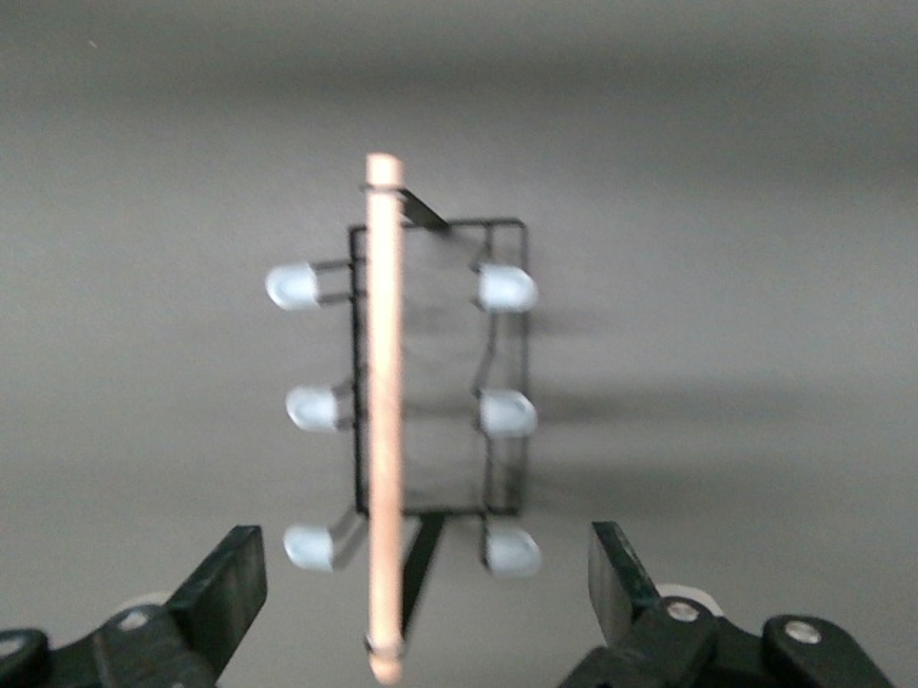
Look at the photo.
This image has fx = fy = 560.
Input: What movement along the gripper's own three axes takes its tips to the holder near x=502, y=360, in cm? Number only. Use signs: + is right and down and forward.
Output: [4.0, -3.1, 26.6]
